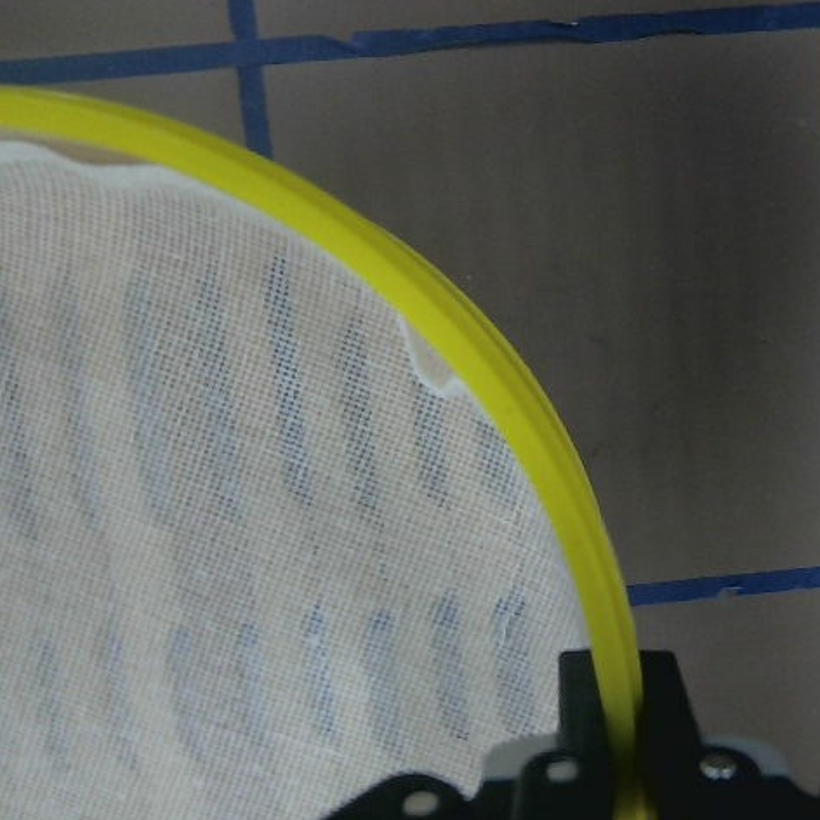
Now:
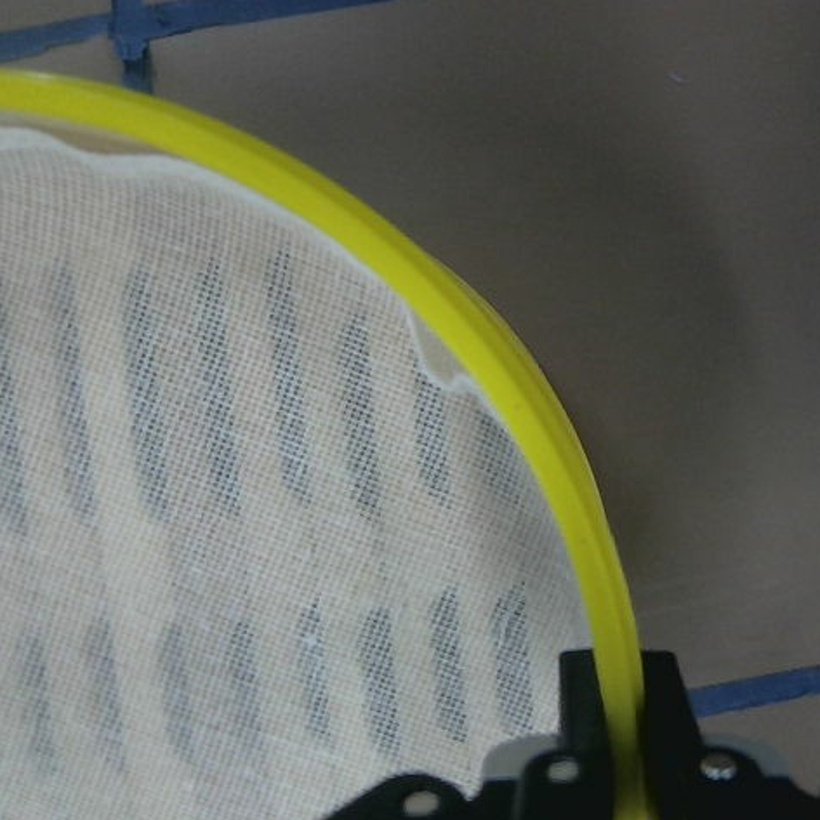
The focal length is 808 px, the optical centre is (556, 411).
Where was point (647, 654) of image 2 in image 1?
on the gripper
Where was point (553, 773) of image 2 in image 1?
on the gripper
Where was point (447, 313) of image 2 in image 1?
moved
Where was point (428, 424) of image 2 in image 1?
moved
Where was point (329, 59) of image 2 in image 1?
out of view
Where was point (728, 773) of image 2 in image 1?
on the gripper
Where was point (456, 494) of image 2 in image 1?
moved
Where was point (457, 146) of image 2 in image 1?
out of view
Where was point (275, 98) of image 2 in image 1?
out of view
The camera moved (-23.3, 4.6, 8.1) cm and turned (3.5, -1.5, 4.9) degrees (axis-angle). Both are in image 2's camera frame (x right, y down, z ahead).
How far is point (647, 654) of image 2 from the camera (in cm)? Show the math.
In image 1: it moves with the camera, so can't triangulate
Estimated depth ≈ 15.7 cm
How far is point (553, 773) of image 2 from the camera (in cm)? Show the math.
In image 1: it moves with the camera, so can't triangulate
Estimated depth ≈ 11.2 cm
